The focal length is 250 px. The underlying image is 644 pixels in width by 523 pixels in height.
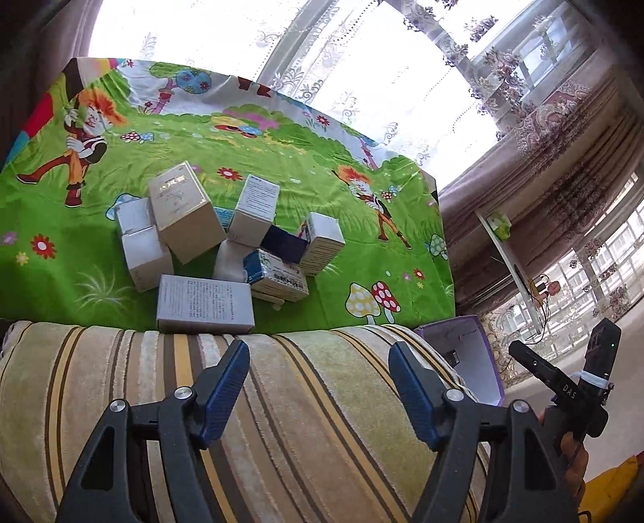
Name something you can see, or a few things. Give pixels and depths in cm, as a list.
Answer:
- striped cushion (281, 402): 13.9 cm
- cartoon-print counter (281, 160): 44.6 cm

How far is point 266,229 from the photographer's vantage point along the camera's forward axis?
9.50 inches

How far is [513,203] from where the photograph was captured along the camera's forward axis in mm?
1071

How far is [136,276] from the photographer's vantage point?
0.17 metres

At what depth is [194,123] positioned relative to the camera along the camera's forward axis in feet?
1.24

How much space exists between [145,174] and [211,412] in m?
0.33

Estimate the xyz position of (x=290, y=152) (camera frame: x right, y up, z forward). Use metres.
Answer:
(-0.059, 0.271, 0.486)

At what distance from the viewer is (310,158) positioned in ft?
1.71

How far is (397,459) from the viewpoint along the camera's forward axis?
123mm

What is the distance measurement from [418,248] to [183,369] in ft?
1.75

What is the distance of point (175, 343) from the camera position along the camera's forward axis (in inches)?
5.89

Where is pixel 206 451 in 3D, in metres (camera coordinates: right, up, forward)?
(-0.056, -0.088, 0.094)

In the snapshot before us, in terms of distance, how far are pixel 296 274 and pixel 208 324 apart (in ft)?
0.38

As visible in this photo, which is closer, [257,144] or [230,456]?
[230,456]

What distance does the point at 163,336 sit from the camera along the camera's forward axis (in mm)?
155

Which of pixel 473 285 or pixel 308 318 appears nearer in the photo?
pixel 308 318

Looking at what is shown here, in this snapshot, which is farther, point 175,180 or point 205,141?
point 205,141

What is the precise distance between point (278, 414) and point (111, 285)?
7.61 inches
